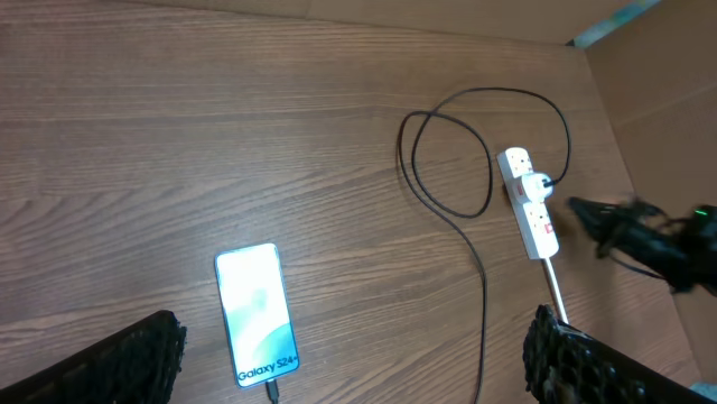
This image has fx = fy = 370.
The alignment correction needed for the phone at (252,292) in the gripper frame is 13.1 centimeters to the left and 22.2 centimeters down.
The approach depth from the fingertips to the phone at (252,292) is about 28.0 centimeters.
